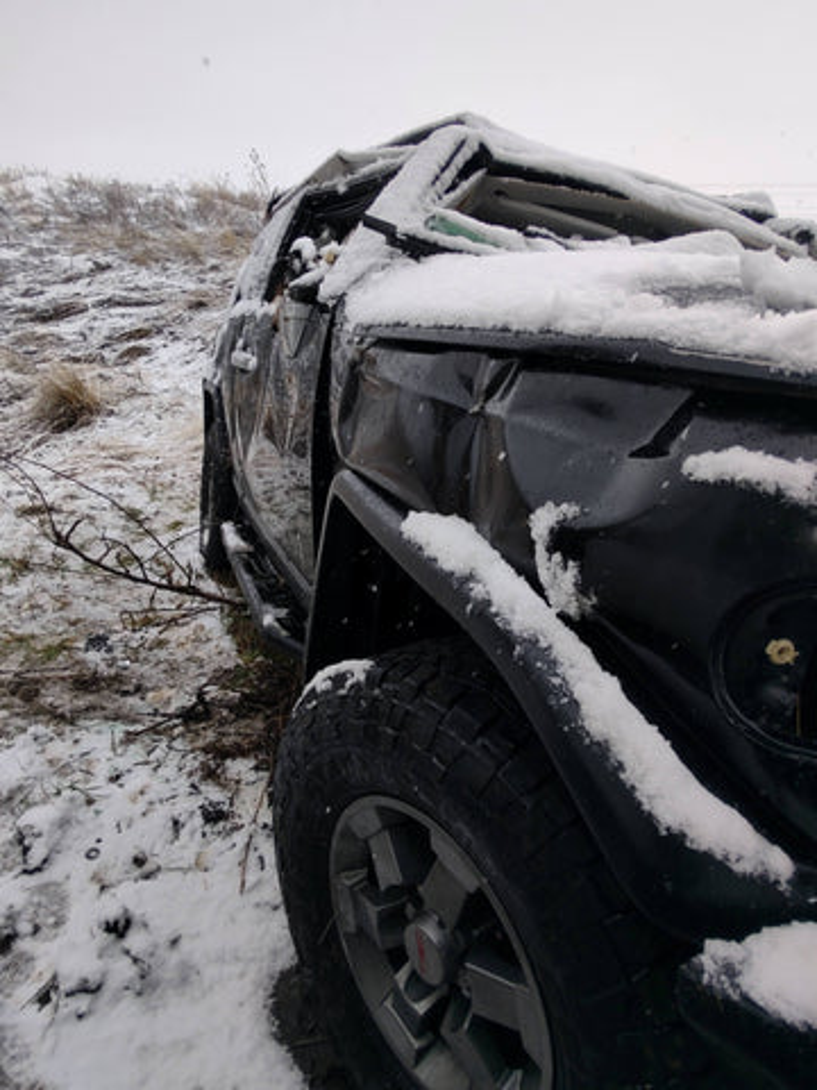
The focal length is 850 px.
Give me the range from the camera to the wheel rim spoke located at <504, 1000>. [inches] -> 38.4
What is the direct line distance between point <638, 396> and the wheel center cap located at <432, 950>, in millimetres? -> 716
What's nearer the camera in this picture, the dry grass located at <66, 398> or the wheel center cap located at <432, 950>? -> wheel center cap
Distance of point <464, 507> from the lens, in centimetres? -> 100.7
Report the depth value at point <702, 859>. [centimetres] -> 72.4
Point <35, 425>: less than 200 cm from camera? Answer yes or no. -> no
